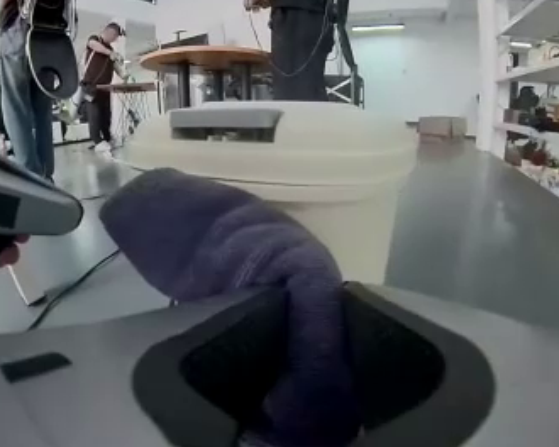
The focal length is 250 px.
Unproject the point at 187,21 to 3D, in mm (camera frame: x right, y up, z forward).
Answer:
(-1811, 3517, 3594)

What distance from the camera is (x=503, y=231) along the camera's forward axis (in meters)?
0.724

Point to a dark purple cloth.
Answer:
(227, 242)

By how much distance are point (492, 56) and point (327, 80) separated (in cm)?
169.0

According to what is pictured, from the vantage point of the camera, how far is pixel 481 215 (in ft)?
2.799

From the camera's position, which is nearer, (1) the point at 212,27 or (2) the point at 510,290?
(2) the point at 510,290

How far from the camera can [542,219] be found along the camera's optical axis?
2.398 feet

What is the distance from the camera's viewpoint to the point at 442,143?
2.412 meters

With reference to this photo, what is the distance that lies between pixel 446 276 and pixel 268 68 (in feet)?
5.559

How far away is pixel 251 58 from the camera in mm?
1288

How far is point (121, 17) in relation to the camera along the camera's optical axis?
11.695 feet

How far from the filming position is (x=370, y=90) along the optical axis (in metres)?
4.897

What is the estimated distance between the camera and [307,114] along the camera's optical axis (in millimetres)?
120

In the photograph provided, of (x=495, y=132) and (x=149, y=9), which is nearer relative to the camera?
(x=495, y=132)

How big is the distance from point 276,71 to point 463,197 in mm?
1165

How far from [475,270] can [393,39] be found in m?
5.699

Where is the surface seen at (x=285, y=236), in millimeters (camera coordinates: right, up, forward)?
(3, -6, 115)
